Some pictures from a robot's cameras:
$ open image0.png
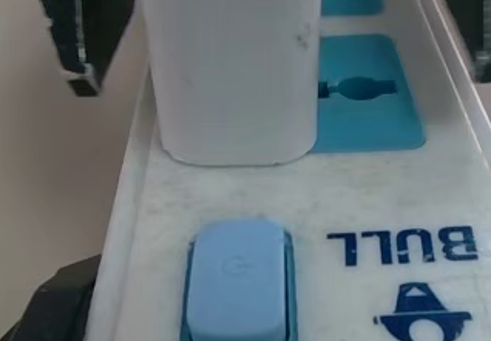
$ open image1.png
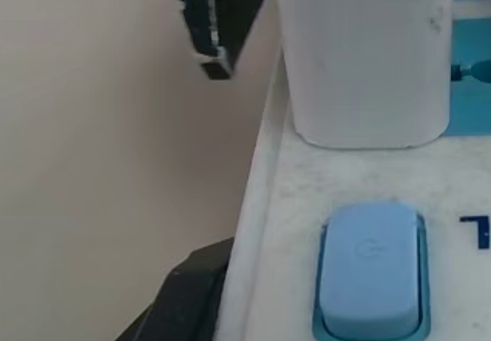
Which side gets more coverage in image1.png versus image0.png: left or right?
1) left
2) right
1
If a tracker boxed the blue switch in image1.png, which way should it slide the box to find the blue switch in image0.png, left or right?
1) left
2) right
1
